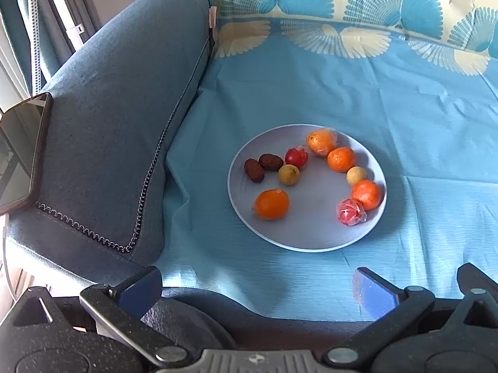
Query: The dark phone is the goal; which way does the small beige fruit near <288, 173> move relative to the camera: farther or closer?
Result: Closer.
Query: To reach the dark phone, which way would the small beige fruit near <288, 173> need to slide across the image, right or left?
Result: Left.
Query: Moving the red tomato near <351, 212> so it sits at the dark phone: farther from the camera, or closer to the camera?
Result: Closer.
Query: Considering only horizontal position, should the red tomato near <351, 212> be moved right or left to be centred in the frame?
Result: Left.
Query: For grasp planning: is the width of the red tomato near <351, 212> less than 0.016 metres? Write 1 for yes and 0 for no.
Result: 0
